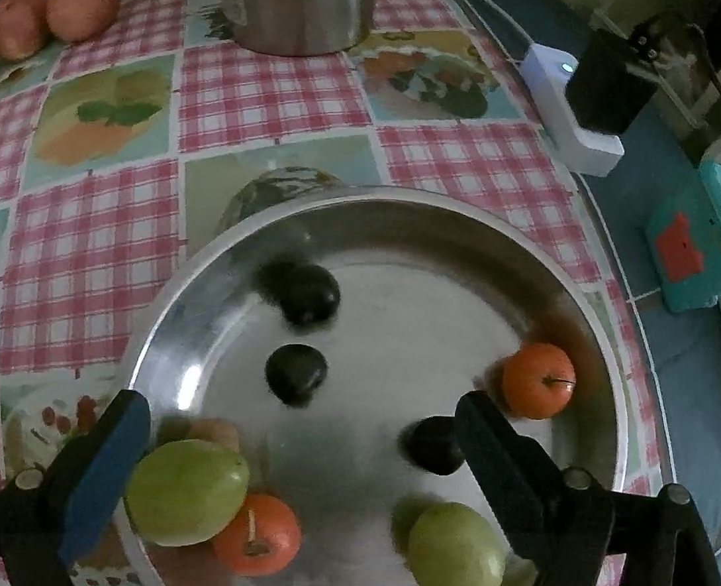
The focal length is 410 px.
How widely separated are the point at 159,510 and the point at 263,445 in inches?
2.49

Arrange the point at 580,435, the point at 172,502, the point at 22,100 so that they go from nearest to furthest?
the point at 172,502
the point at 580,435
the point at 22,100

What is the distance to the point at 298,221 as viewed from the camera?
0.18m

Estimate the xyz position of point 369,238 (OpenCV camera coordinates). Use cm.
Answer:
(0.5, -2.6, 19.8)

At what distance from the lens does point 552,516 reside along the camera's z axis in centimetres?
6.8

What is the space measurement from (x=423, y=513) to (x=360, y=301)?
10.4cm

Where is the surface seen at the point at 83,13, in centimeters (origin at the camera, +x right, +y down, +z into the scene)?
(-23.3, -25.0, 23.1)

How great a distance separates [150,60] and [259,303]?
229 millimetres

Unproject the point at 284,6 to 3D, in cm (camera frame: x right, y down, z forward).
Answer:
(-4.5, -19.7, 22.7)

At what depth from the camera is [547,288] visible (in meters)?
0.19

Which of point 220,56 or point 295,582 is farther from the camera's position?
point 220,56

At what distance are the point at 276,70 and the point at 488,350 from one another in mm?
233

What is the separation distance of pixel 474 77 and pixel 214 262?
244 millimetres

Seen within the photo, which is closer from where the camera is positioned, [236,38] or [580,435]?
[580,435]

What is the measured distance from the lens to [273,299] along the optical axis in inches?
7.53

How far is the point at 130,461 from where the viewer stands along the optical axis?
8.8 cm

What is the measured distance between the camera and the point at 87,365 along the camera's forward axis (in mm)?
170

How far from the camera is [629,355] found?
0.21 m

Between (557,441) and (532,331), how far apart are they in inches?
2.32

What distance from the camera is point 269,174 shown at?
0.22 m

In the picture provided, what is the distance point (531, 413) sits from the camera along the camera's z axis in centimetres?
17.2

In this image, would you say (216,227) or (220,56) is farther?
(220,56)

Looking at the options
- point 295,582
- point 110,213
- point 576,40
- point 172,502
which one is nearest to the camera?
point 172,502
